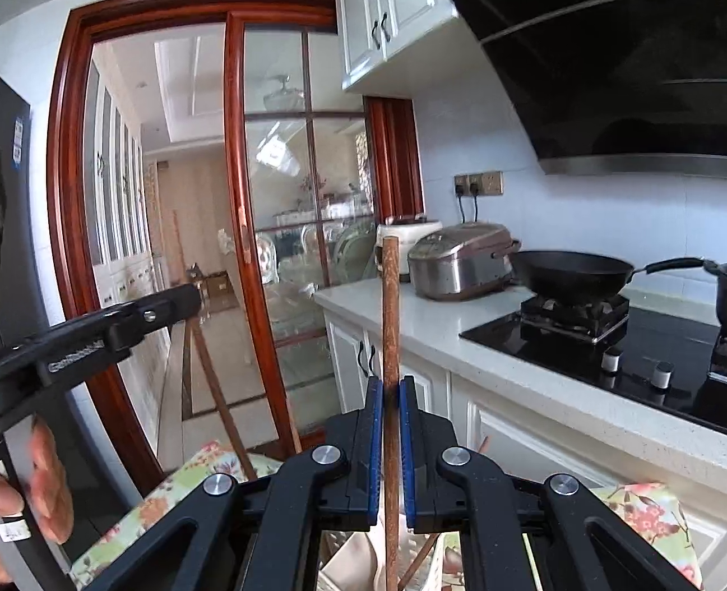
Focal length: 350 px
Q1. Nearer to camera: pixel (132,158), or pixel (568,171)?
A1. Pixel (132,158) and pixel (568,171) differ in depth, and the closer of them is pixel (568,171).

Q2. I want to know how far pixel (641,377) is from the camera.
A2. The picture puts pixel (641,377) at a depth of 42.8 centimeters.

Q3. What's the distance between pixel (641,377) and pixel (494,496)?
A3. Between pixel (641,377) and pixel (494,496), the distance is 57.8 centimeters.

